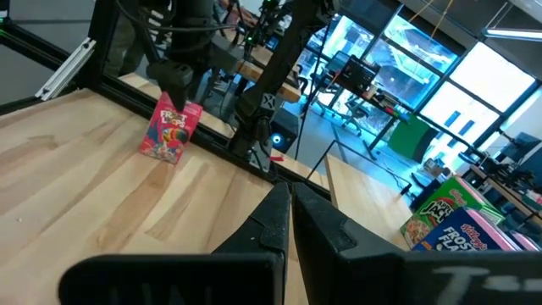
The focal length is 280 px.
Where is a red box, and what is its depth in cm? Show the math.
Pixel: (172, 125)
Edges: (150, 121), (191, 137)
Size in the image = √((191 − 150)² + (137 − 121)²) = 44 px
Real size ≈ 7.6 cm
Distance = focal length × real size ÷ size in the image = 280 × 7.6 ÷ 44 = 48.4 cm
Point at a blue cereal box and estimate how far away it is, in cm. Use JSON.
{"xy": [466, 233], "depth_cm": 27.1}
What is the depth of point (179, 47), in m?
0.405
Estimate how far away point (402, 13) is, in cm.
395.0
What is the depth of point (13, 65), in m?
0.541
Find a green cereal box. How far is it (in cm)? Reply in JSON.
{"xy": [456, 195], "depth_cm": 38.7}
